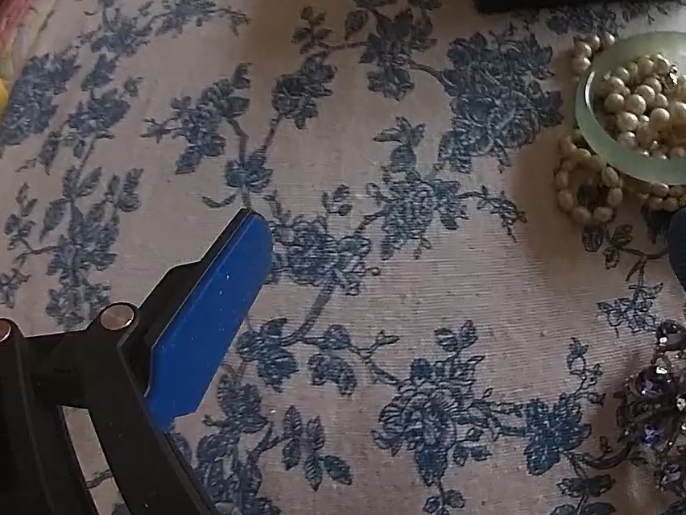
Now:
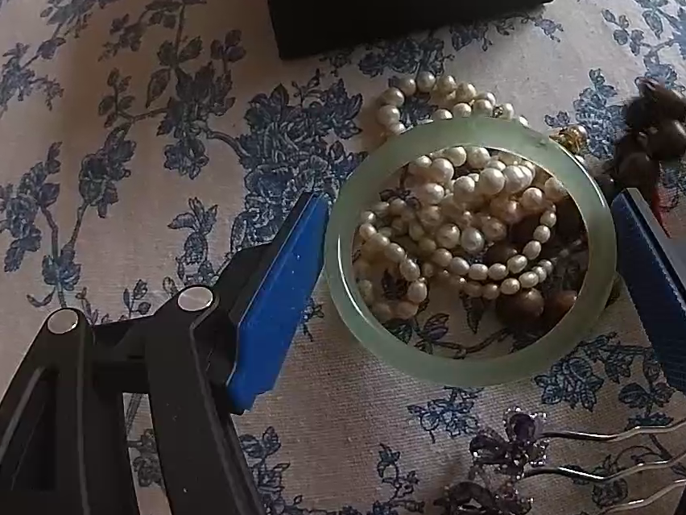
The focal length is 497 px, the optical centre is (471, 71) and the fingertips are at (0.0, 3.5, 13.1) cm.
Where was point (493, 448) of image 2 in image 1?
[676, 334]
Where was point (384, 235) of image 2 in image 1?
[586, 151]
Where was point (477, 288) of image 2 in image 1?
[659, 201]
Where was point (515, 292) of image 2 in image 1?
out of view
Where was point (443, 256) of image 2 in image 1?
[633, 173]
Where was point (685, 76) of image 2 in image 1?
out of view
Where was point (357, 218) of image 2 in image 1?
[559, 139]
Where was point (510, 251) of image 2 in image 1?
out of view
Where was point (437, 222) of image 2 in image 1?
[632, 146]
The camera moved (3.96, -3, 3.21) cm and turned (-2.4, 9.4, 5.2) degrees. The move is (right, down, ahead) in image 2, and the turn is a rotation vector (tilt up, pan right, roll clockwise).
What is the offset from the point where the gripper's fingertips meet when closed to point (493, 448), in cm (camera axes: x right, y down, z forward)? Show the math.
In image 1: (676, 334)
Lens distortion: too large to triangulate
Depth ≈ 9.9 cm
Right of the camera ≈ 0.6 cm
Down from the camera ≈ 9.6 cm
Offset = (right, down, depth) − fingertips = (0.6, 9.6, 9.9) − (0.0, 3.5, 13.1) = (0.6, 6.1, -3.2) cm
Would the fingertips close on that exact spot? no
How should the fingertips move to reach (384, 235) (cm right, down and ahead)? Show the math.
In image 1: (586, 151)
Lens distortion: small
Without the rotation = (586, 151) rotated by (2.4, -9.4, -5.2) degrees = (508, 121)
Shift in x = 508 − 384 = 124 px
Pixels from centre = 508 − 471 = 37 px
Depth = (focal length × move right − pixels from centre × move ahead) / shift = (497 × 3.96 − 37 × 3.21) / 124 = (1968.12 − 118.77) / 124 = 1849.35 / 124 = 14.9 cm
Right of the camera ≈ -2.7 cm
Down from the camera ≈ 5.2 cm
Offset = (right, down, depth) − fingertips = (-2.7, 5.2, 14.9) − (0.0, 3.5, 13.1) = (-2.7, 1.7, 1.8) cm
Would the fingertips close on that exact spot? no
